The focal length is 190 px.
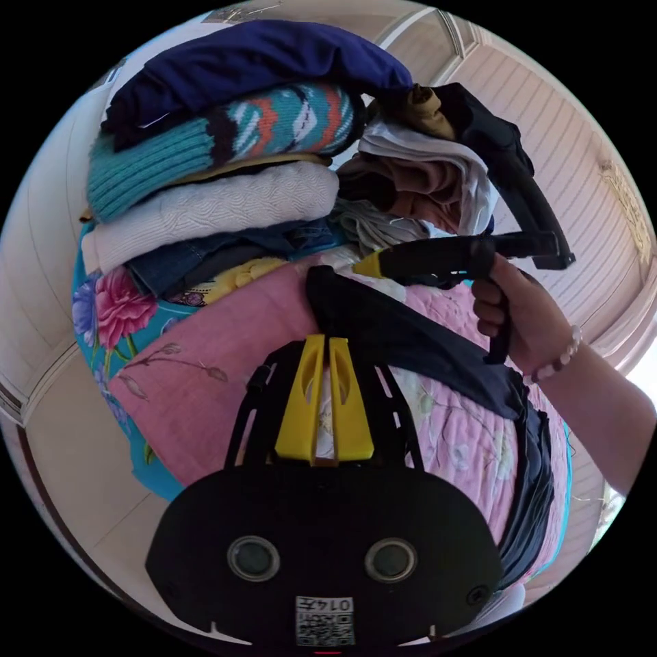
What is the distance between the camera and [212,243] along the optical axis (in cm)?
20.0

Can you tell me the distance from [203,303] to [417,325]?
1.049ft

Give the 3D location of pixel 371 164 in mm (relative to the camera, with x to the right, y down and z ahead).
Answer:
(85, -353, 302)

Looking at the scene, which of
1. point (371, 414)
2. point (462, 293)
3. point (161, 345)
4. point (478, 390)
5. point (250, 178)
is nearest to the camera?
point (371, 414)

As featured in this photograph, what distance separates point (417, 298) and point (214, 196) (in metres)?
0.445

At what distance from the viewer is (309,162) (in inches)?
10.70

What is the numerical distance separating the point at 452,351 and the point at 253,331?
33.2 cm

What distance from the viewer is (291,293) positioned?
0.261 meters

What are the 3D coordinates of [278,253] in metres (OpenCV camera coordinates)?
(-0.094, -0.147, 0.324)

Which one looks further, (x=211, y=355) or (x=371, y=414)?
(x=211, y=355)

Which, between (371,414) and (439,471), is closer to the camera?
(371,414)

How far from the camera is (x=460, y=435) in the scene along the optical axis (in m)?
0.255

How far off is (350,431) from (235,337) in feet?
0.570

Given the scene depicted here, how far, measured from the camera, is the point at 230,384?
174 mm

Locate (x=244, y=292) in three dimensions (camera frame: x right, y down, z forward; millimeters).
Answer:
(-111, -54, 231)

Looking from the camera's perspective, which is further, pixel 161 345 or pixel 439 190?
pixel 439 190

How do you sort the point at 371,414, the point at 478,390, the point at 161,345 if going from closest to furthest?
the point at 371,414 < the point at 161,345 < the point at 478,390

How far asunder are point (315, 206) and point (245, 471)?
1.139 ft

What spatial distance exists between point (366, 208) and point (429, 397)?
17.77 inches

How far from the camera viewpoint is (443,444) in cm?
23.8

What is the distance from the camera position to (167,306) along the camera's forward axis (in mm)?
182

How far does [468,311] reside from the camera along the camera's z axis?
521 mm

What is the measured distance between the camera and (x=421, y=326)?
0.312 metres
